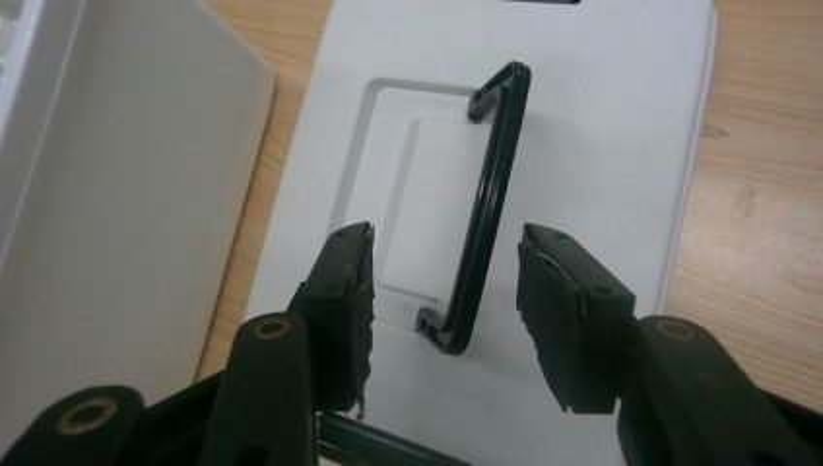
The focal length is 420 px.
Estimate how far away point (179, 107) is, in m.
0.180
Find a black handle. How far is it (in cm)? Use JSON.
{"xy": [486, 208], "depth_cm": 14.0}
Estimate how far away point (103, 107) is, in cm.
14.8
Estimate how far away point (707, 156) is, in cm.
18.3
